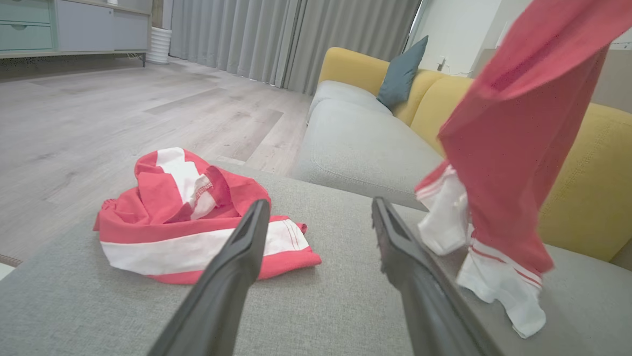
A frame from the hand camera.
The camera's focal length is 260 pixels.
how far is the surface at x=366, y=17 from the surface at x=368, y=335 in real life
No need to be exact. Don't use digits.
three hundred seventy-nine centimetres
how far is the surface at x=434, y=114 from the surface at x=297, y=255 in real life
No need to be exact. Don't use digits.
one hundred thirty-three centimetres
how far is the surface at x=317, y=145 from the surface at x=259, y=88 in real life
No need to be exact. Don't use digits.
two hundred sixty-one centimetres
